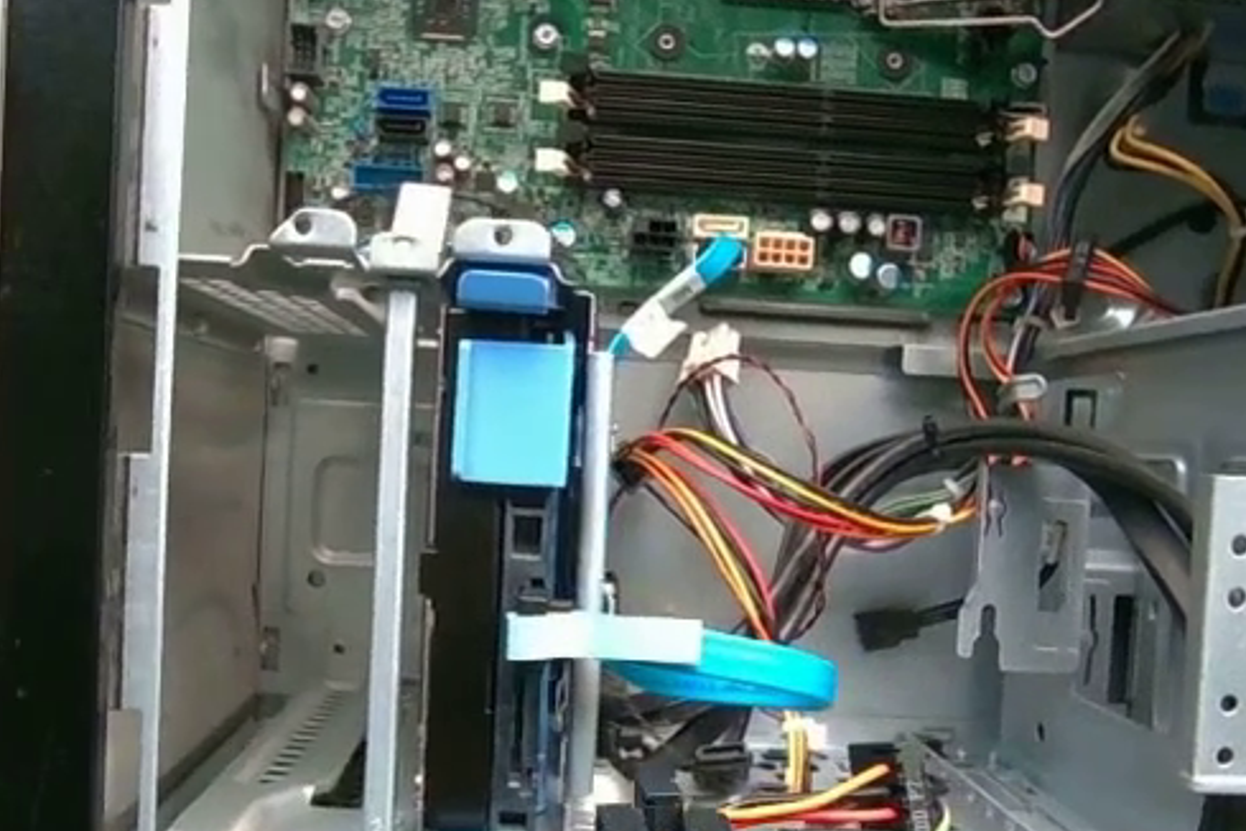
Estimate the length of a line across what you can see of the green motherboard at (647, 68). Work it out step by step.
Actual size: about 24.1 cm
Edges: (291, 50), (1035, 88)
Size in the image = sqrt((1035 - 291)^2 + (88 - 50)^2) = 745 px
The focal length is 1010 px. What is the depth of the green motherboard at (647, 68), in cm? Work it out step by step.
Distance from the camera = focal length * actual size / size in the image = 1010 * 24.1 / 745 = 32.7 cm
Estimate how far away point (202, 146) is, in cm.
25.4
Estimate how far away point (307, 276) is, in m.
0.210
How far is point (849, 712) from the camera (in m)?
0.352
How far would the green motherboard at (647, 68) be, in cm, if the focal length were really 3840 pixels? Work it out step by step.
Distance from the camera = focal length * actual size / size in the image = 3840 * 24.1 / 745 = 124.2 cm
